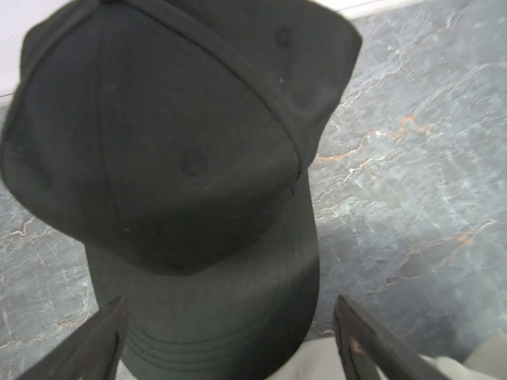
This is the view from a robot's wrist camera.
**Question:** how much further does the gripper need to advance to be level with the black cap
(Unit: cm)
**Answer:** Looking down the gripper's axis, the fingertips are behind the black cap by 2.2 cm.

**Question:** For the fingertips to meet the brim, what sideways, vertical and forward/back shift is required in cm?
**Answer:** The arm brings its fingertips to the brim by translating the gripper 0.4 cm to the left, 5.6 cm down and 2.9 cm forward.

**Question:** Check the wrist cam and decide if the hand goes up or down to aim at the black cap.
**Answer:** For the jaws to point directly at the black cap, the camera frame direction is up.

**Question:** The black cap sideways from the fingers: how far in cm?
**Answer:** The off-center distance of the black cap from the gripper centerline is 1.9 cm to the left.

